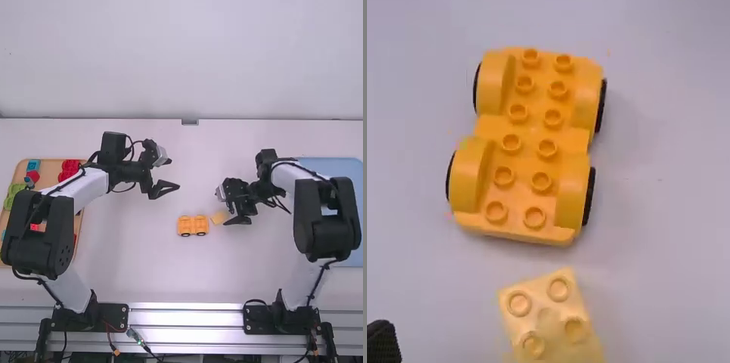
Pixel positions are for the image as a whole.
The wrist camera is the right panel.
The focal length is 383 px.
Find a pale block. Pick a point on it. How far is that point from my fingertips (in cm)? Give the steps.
Where the fingertips would meet: at (580, 340), depth ≈ 9.5 cm
Pale block: at (550, 339), depth ≈ 14.7 cm
Ahead = object depth − fingertip depth = 14.7 − 9.5 = 5.2 cm
Right of the fingertips ≈ -1.1 cm
Down from the fingertips ≈ 1.9 cm
Distance = √(ahead² + right² + down²) = √(5.2² + (-1.1)² + 1.9²) = 5.6 cm
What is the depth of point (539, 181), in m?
0.165
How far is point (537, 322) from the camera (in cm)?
14.8
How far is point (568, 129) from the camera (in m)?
0.177
